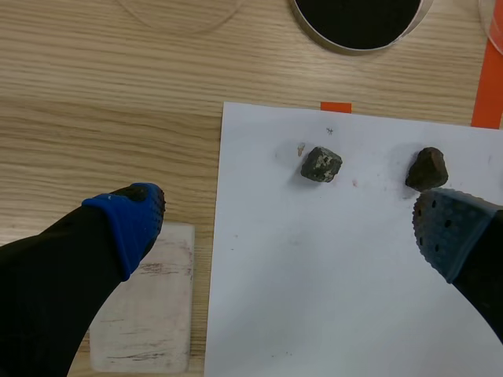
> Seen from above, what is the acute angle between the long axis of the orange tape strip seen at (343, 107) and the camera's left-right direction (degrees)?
1°
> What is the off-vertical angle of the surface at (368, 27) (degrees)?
84°
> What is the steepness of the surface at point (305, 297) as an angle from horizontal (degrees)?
1°
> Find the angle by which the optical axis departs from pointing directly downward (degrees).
9°
